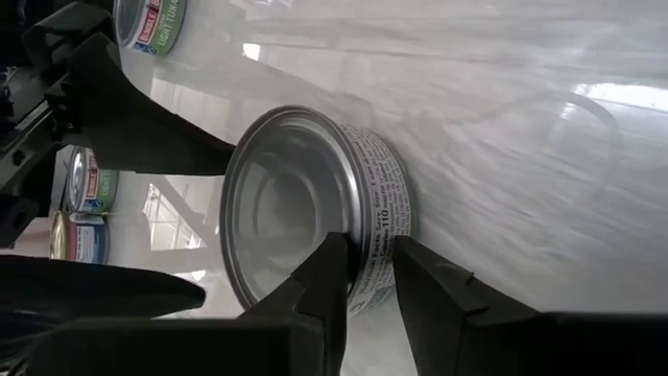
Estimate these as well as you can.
Given the spot at x=499, y=201 and the spot at x=364, y=352, the farther one from the lens is the spot at x=364, y=352.
Given the spot at x=249, y=76 and the spot at x=613, y=40, the farther one from the lens is the spot at x=249, y=76.
Given the spot at x=145, y=275 and the spot at x=49, y=29, the farther one from the lens is the spot at x=49, y=29.
